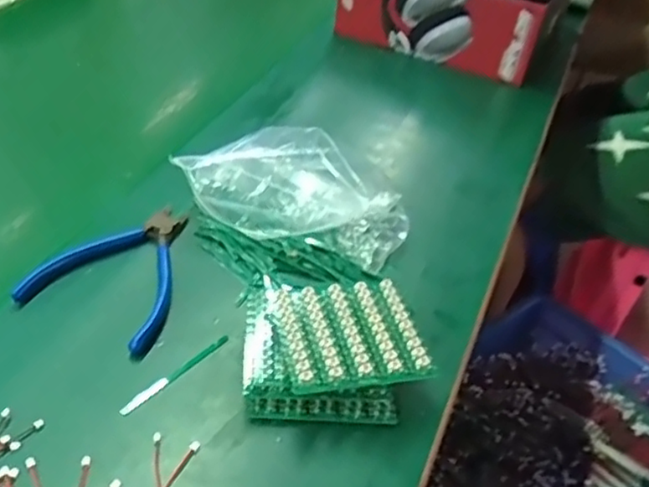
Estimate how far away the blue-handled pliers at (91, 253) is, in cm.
47.5
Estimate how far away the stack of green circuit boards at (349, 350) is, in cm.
41.6
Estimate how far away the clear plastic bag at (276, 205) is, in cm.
50.9
